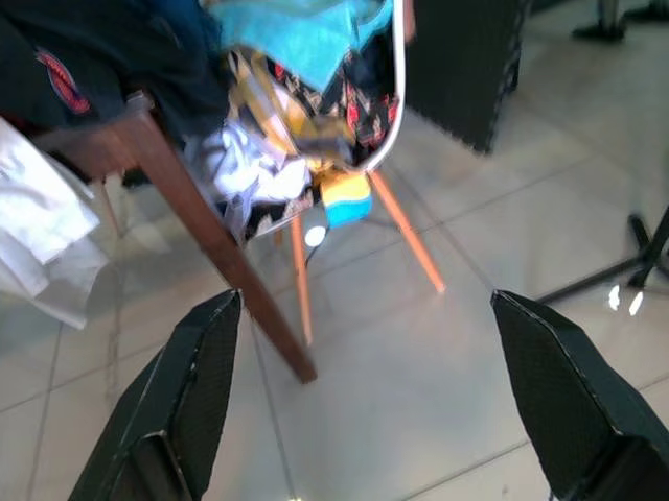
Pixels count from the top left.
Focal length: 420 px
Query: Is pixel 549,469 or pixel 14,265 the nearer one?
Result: pixel 549,469
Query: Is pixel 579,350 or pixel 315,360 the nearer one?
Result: pixel 579,350
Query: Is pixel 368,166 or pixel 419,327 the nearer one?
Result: pixel 368,166
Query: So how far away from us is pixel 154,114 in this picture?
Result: about 50.0 centimetres
